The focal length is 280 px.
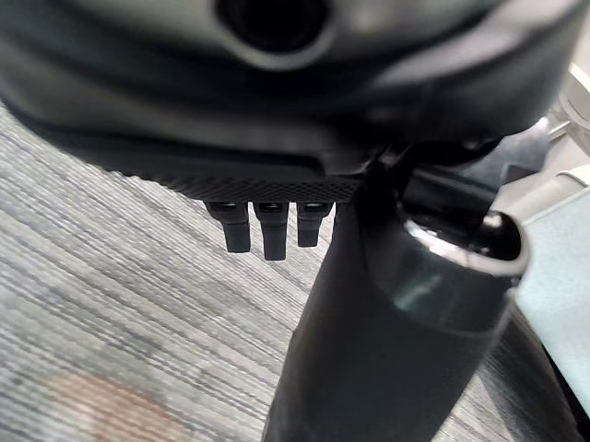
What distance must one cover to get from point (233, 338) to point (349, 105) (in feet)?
0.764

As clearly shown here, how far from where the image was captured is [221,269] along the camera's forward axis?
0.876 ft

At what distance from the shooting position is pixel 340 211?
0.073m

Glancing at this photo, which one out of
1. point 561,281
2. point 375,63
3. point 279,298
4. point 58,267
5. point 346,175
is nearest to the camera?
point 375,63

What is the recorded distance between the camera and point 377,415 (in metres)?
0.061

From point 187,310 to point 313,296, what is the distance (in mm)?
191

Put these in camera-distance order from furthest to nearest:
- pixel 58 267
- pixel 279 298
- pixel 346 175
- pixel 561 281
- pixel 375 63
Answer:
1. pixel 561 281
2. pixel 279 298
3. pixel 58 267
4. pixel 346 175
5. pixel 375 63

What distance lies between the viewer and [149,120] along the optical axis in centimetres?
5.0

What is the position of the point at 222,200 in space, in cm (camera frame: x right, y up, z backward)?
(-2.7, 1.0, -8.9)

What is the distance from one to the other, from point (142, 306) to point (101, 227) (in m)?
0.068

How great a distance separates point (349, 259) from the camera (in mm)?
57

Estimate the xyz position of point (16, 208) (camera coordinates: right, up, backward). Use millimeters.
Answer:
(-191, 15, -181)

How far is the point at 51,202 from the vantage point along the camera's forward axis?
0.197 metres

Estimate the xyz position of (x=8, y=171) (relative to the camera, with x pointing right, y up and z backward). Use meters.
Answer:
(-0.205, 0.041, -0.187)

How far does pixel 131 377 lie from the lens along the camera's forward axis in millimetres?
178

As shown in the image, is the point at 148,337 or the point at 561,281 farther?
the point at 561,281

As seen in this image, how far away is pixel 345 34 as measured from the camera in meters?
0.041

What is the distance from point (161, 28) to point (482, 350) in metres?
0.078

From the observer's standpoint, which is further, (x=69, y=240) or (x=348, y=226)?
(x=69, y=240)

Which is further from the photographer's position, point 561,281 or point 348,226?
point 561,281

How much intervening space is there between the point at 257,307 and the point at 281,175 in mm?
230

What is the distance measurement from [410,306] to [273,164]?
0.039 metres

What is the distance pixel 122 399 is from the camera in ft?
0.556
